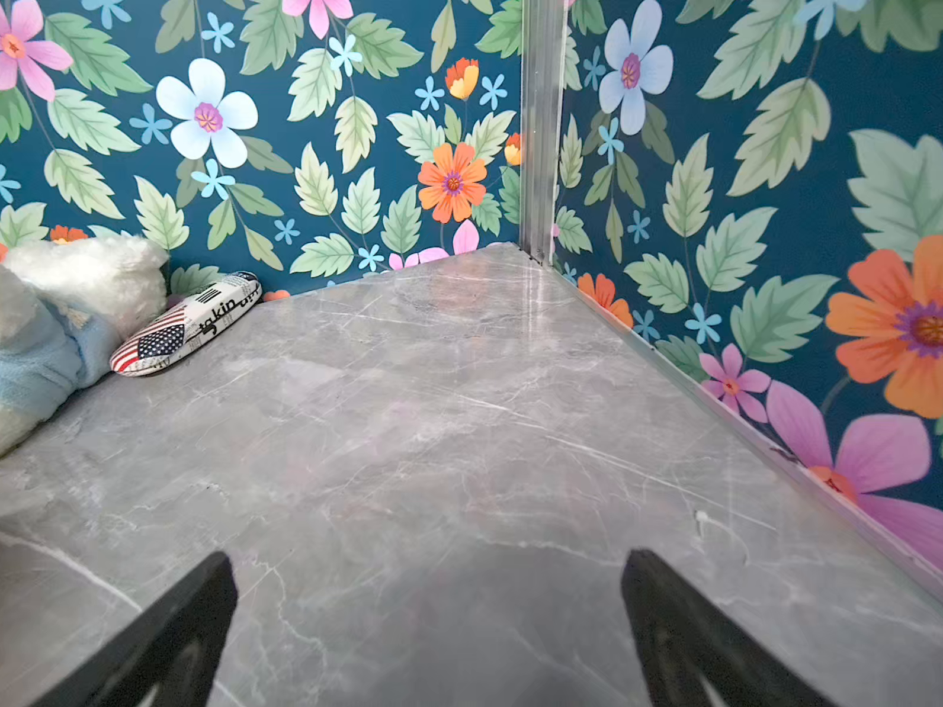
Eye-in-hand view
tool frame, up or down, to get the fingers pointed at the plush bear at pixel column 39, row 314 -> Down
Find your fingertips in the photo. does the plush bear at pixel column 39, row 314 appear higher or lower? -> Higher
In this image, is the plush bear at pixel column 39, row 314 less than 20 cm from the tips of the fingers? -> No
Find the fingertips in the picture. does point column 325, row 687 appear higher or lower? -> Lower
